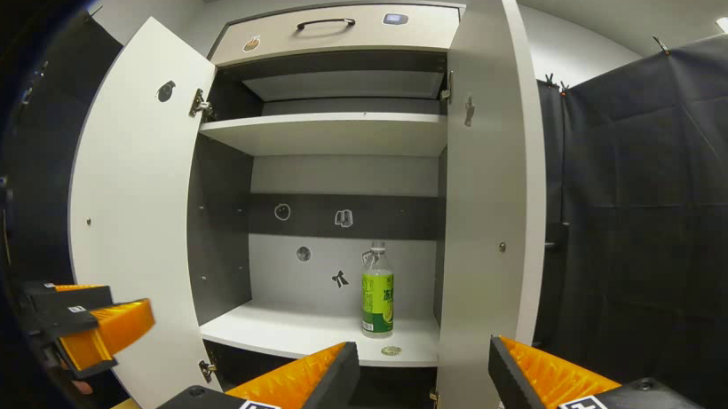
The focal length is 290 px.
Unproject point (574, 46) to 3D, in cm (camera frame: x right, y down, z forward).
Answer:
(140.4, -133.2, 130.9)

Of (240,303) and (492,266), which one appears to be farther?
(240,303)

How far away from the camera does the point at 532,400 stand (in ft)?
0.20

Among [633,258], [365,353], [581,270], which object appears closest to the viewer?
[365,353]

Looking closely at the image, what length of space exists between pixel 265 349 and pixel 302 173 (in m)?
0.47

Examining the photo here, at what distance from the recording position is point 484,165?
23.9cm

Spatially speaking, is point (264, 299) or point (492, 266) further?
point (264, 299)

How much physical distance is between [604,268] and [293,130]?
1103 mm

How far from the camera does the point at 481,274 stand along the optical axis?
0.753 feet

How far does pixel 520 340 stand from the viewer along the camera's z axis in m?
0.14

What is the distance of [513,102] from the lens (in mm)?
171

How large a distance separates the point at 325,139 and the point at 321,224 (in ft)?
0.83

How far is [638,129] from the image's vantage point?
61.0 centimetres

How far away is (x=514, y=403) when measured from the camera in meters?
0.07

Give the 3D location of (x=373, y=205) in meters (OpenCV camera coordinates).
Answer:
(0.023, 0.002, 0.703)

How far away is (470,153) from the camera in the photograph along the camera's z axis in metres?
0.28

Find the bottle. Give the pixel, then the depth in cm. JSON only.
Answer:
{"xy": [376, 293], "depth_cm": 51.3}

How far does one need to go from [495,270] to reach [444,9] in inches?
22.35
